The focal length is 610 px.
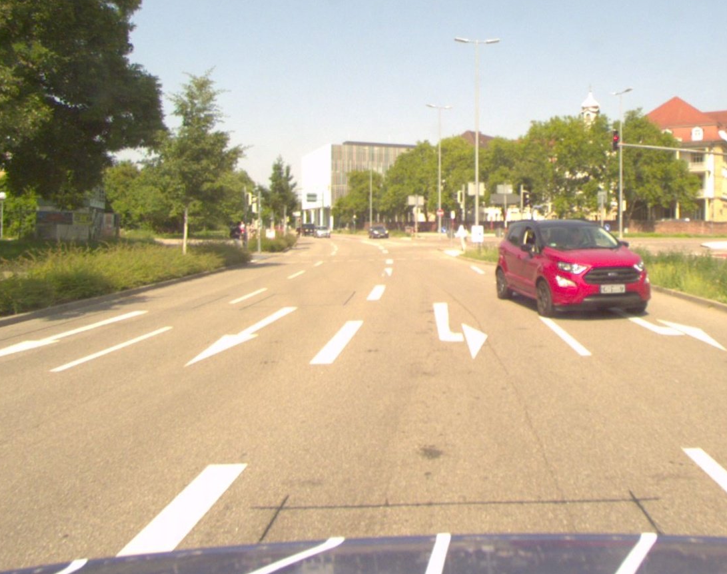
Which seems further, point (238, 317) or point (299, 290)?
point (299, 290)

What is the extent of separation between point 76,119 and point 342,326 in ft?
60.4

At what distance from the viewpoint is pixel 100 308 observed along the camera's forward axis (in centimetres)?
1432

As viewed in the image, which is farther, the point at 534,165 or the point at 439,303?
the point at 534,165

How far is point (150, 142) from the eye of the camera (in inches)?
860

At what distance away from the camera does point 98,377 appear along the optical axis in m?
7.80

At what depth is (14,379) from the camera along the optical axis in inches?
312

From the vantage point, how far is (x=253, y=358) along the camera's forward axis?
8.32 meters

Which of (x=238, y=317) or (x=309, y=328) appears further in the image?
(x=238, y=317)

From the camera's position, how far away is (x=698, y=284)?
37.7 ft

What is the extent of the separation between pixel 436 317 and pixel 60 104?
19.2 meters

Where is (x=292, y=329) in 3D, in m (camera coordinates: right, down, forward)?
(-1.06, 0.66, 10.46)

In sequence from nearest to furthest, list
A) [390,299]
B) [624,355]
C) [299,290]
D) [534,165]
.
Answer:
[624,355] < [390,299] < [299,290] < [534,165]

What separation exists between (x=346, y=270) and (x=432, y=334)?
13.5 m

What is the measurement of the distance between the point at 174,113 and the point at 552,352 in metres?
17.4

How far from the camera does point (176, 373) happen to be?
7690mm

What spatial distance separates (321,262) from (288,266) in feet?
6.91

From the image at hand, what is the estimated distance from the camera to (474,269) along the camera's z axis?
20715 mm

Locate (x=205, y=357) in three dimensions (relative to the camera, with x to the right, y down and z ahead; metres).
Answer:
(-2.00, 0.90, 8.57)

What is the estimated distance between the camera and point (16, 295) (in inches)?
465

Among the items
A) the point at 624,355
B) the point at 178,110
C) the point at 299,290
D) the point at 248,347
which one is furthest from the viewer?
the point at 178,110

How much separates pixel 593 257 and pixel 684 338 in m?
2.22

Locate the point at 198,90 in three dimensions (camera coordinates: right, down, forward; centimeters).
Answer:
(-552, -689, 2157)
